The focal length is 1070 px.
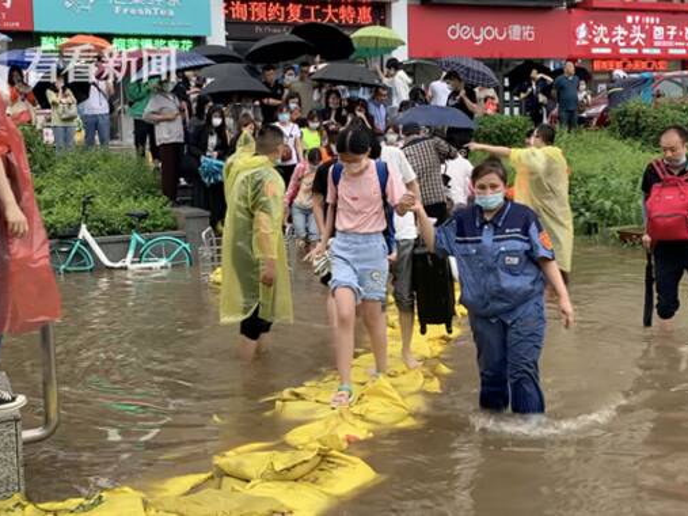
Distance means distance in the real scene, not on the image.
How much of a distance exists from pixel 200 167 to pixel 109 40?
38.9 feet

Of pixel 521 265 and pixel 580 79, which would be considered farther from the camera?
pixel 580 79

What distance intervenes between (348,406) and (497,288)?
1193mm

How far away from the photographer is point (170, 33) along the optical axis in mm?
25156

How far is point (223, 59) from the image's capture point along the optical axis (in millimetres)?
17922

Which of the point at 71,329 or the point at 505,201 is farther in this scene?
the point at 71,329

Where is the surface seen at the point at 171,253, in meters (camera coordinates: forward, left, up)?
(12.96, 2.09, 0.06)

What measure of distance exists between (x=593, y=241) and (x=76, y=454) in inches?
370

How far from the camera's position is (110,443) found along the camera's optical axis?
591cm

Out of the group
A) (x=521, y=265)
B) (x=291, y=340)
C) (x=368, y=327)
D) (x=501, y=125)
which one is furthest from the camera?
(x=501, y=125)

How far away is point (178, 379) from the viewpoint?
24.1ft

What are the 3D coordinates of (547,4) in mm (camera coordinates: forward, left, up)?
(31369, -5995, 7454)

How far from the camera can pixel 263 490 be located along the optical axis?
4.77 m

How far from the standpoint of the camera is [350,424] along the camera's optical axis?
19.5 ft

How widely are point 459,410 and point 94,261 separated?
722cm

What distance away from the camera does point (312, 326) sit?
9020 millimetres

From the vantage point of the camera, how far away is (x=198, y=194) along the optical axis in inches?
563

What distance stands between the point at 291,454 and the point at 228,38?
22570 millimetres

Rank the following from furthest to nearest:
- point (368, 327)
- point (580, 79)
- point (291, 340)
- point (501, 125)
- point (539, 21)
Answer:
point (539, 21) > point (580, 79) > point (501, 125) > point (291, 340) > point (368, 327)

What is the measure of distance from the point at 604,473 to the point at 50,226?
29.2ft

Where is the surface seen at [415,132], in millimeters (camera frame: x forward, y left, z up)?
(8680, -585, 1021)

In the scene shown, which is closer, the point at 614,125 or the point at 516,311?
the point at 516,311

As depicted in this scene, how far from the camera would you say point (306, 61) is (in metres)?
23.3
